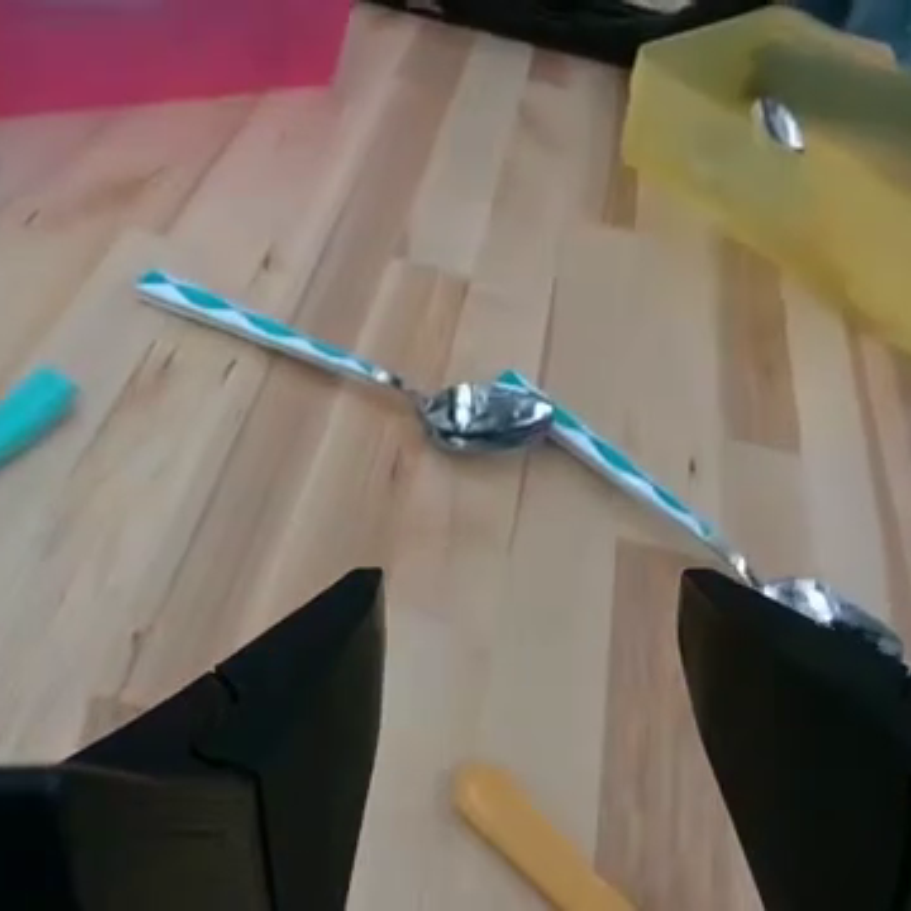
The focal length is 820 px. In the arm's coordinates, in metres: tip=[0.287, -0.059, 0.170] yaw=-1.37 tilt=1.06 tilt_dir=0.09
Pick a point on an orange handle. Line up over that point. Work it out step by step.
Orange handle: pixel (497, 811)
Where the gripper would land: (380, 904)
Error right in the picture ≈ 0.035 m
Error up in the picture ≈ 0.028 m
Picture right, in the arm's axes = (cos(yaw), sin(yaw)) = (cos(-1.37), sin(-1.37)) = (0.199, -0.980)
Picture up, in the arm's axes = (-sin(yaw), cos(yaw)) = (0.980, 0.199)
Move = error right * picture right + error up * picture up = 0.035 * (0.199, -0.980) + 0.028 * (0.980, 0.199) = (0.034, -0.029) m
Goal = tip + move = (0.287, -0.059) + (0.034, -0.029) = (0.321, -0.088) m
Length of the move = sqrt(0.034^2 + (-0.029)^2) = 0.045 m
Lined up before moving (within 0.02 m)? 0.045 >= 0.02, so no
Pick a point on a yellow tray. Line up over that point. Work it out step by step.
Yellow tray: pixel (881, 229)
Where the gripper would land: (380, 904)
Error right in the picture ≈ 0.239 m
Error up in the picture ≈ 0.320 m
Picture right, in the arm's axes = (cos(yaw), sin(yaw)) = (cos(-1.37), sin(-1.37)) = (0.199, -0.980)
Picture up, in the arm's axes = (-sin(yaw), cos(yaw)) = (0.980, 0.199)
Move = error right * picture right + error up * picture up = 0.239 * (0.199, -0.980) + 0.320 * (0.980, 0.199) = (0.361, -0.171) m
Goal = tip + move = (0.287, -0.059) + (0.361, -0.171) = (0.648, -0.230) m
Length of the move = sqrt(0.361^2 + (-0.171)^2) = 0.399 m
Lined up before moving (within 0.02 m)? 0.399 >= 0.02, so no
